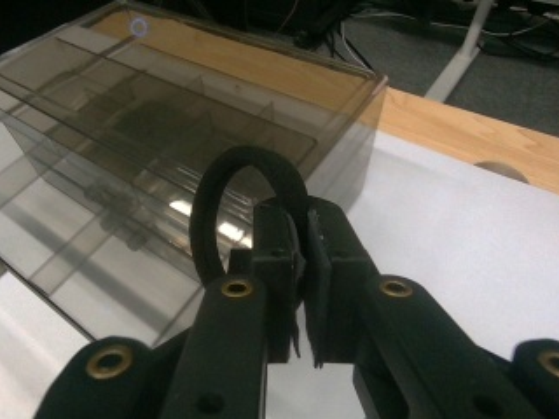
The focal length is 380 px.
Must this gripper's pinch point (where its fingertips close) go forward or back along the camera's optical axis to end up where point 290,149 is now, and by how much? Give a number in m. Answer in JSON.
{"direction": "forward", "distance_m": 0.079}

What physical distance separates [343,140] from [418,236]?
0.116m

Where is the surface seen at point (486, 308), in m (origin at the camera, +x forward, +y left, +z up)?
(0.243, -0.128, -0.061)

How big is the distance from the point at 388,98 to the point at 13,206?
1.217 ft

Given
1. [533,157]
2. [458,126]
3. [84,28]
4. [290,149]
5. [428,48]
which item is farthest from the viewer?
[428,48]

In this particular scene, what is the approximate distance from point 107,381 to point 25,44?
287 mm

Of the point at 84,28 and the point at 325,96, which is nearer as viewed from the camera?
the point at 325,96

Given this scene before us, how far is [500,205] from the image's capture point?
29.3 cm

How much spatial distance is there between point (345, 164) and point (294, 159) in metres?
0.047

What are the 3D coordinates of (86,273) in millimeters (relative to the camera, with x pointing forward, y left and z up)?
(259, 136, -45)

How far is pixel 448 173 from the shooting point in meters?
0.313

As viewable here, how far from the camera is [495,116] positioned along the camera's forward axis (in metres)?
1.352

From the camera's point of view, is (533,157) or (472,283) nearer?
(472,283)

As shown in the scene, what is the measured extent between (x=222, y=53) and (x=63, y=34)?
11.8cm

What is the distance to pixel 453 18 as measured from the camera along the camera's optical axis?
5.586 feet

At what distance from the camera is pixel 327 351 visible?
0.082 m

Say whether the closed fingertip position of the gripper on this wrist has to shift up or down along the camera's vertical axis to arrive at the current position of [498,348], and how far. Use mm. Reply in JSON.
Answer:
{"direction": "down", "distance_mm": 72}

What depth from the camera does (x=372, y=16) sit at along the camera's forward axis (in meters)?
1.812

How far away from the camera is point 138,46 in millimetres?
292

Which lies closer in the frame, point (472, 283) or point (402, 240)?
point (472, 283)

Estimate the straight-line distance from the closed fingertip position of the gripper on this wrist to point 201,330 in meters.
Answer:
0.055

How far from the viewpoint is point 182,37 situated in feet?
0.901

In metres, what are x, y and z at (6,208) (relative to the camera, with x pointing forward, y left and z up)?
(0.296, 0.225, 0.001)

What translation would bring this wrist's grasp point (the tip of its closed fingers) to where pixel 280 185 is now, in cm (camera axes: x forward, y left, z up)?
(-1.1, 0.2, 1.5)

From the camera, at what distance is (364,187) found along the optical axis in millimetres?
305

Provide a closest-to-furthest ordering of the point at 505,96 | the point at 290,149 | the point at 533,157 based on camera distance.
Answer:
the point at 290,149, the point at 533,157, the point at 505,96

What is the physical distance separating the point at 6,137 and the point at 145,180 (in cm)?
14.2
